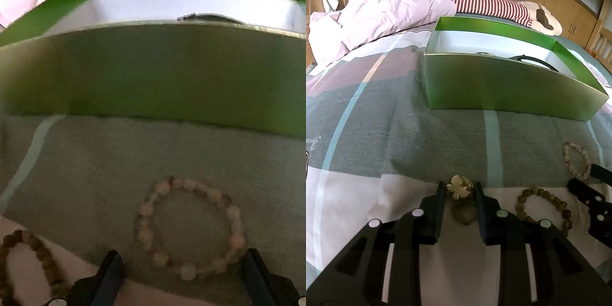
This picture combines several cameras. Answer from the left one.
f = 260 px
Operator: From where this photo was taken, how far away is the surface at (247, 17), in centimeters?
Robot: 26.1 centimeters
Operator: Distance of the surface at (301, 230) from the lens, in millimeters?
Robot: 111 millimeters
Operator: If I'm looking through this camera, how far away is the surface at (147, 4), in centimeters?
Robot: 29.1 centimeters
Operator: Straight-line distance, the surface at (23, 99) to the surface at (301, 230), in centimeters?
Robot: 22.0 centimeters
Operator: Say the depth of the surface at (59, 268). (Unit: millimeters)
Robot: 119 millimeters
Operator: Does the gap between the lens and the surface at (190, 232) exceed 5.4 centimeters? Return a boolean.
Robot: true
